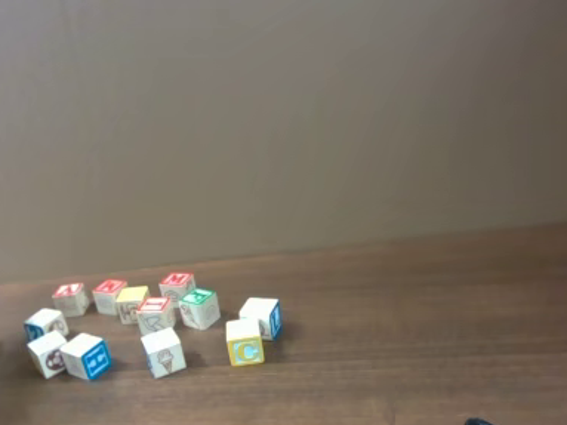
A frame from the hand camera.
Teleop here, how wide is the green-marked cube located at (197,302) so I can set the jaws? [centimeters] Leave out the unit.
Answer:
4.0
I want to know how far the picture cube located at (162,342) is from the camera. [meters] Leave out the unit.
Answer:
0.432
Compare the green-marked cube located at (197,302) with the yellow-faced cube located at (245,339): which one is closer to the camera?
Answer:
yellow-faced cube
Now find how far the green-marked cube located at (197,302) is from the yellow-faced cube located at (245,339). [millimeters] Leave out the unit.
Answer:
88
